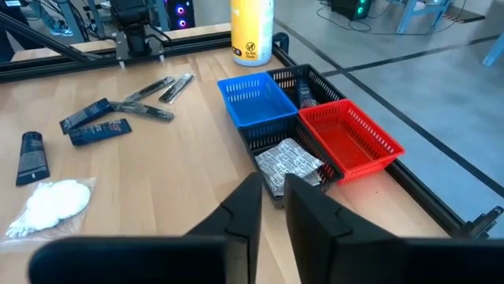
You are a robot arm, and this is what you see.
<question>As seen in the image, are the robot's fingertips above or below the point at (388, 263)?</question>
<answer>Above.</answer>
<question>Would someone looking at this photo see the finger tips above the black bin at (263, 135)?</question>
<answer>No.</answer>
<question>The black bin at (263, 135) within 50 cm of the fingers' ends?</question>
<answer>Yes.</answer>
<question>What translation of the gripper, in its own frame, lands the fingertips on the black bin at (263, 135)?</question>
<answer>1.2 cm right, 9.7 cm down, 34.0 cm forward.</answer>
